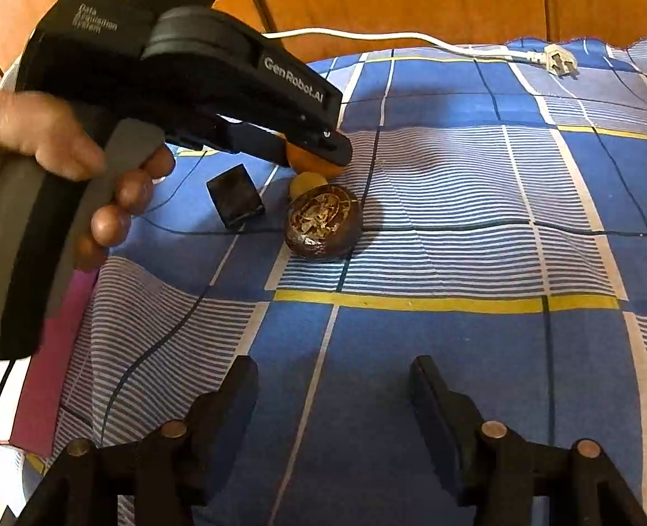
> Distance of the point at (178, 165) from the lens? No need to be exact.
Approx. 12 inches
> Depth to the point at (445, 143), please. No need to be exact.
Approx. 8 inches
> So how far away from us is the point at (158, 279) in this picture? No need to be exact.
Approx. 7 inches
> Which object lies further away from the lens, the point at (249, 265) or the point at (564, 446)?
The point at (249, 265)
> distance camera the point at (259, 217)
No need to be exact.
Approx. 9 inches
